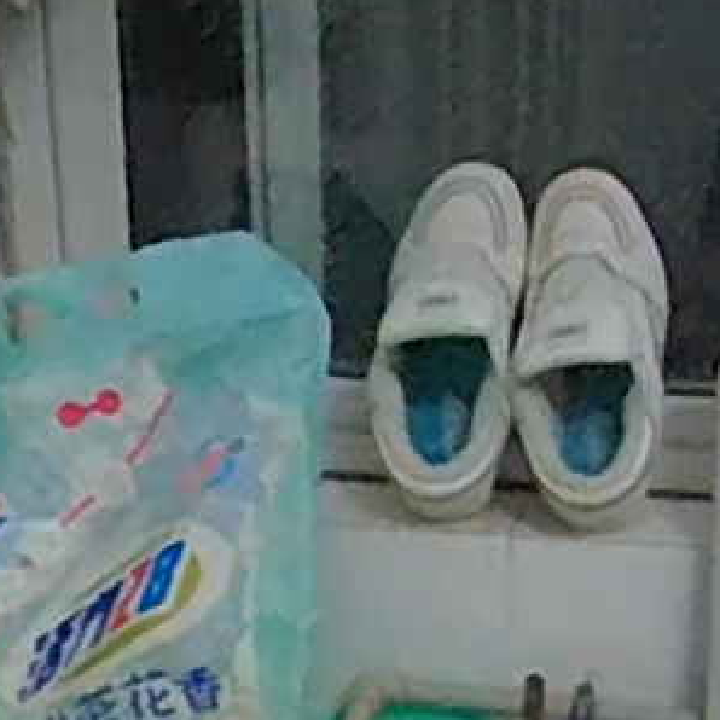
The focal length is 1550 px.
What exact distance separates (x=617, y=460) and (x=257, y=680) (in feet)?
1.05

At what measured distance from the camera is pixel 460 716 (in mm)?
1192

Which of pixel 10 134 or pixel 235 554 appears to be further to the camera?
pixel 10 134

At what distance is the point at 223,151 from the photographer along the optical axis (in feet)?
4.34

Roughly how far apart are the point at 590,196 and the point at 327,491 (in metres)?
0.30

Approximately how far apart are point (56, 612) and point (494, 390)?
0.35m

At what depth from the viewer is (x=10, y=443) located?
1048 millimetres

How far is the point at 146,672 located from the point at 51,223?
1.290 ft

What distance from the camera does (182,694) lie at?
1166 mm

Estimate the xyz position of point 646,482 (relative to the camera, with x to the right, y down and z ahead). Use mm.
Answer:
(219, 93, 1178)

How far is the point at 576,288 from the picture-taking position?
3.709 ft

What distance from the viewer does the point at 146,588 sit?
114.6 centimetres

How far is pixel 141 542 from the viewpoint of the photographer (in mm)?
1117

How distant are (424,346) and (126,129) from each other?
334 millimetres

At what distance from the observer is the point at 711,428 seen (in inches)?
45.07

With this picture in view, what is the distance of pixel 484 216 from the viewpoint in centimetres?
119.1

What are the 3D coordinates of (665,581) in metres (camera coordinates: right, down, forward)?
(0.236, 0.170, 1.182)

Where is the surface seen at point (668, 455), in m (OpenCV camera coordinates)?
(0.232, 0.071, 1.159)

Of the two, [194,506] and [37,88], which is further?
[37,88]

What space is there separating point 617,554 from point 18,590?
450 mm
